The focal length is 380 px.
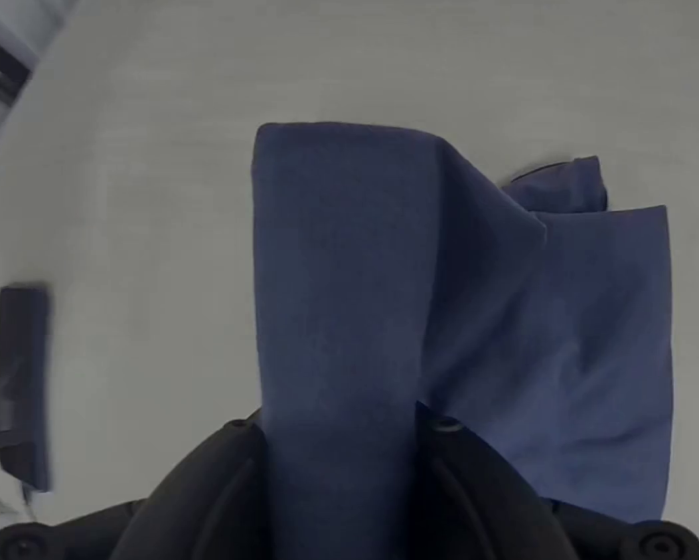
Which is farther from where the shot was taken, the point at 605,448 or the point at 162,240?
the point at 162,240

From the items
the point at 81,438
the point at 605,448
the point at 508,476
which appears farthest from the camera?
the point at 81,438

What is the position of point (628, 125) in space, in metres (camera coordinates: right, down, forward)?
(0.166, -0.087, 0.171)

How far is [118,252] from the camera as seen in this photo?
21.6 centimetres

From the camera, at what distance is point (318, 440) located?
8.4cm

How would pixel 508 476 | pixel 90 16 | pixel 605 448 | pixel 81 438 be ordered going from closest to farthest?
1. pixel 508 476
2. pixel 605 448
3. pixel 81 438
4. pixel 90 16

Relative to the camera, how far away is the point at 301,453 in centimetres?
8.3

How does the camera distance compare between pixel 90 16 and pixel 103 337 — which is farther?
pixel 90 16

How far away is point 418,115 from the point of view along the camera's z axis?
0.643 ft

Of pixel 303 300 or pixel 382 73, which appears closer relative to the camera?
pixel 303 300

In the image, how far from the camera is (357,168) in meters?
0.087

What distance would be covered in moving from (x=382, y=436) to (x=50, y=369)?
253 mm

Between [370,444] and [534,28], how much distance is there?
0.861 feet

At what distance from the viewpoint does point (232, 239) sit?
200 millimetres

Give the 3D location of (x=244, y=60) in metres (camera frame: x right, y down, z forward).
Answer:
(-0.074, -0.154, 0.231)

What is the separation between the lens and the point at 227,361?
0.187 m

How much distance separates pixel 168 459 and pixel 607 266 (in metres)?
0.252

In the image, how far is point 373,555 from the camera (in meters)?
0.080

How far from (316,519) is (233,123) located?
22.0cm

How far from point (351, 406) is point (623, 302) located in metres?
0.153

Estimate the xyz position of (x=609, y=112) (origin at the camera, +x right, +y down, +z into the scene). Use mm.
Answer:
(156, -96, 175)

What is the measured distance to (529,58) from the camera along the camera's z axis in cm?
19.2

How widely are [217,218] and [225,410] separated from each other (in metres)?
0.105
